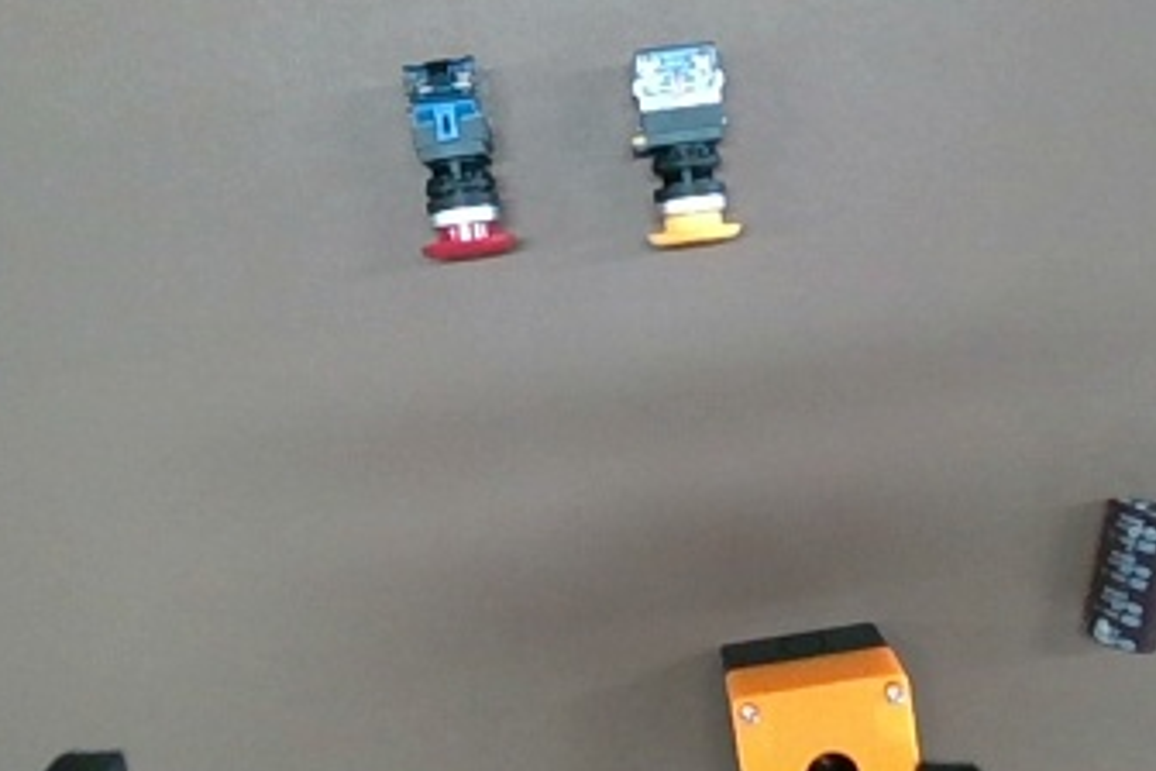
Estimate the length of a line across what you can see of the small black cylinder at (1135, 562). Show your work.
True size ≈ 6.5 cm
Edge pixels: (1118, 647), (1149, 499)
Size in pixels = sqrt((1149 - 1118)^2 + (647 - 499)^2) = 151 px
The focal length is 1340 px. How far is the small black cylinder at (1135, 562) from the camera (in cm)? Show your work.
Depth = focal length * true size / size in pixels = 1340 * 6.5 / 151 = 57.7 cm
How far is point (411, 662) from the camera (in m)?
0.596
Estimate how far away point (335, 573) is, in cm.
59.1
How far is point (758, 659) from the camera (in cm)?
58.2
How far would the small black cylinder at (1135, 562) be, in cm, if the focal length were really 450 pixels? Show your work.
Depth = focal length * true size / size in pixels = 450 * 6.5 / 151 = 19.4 cm
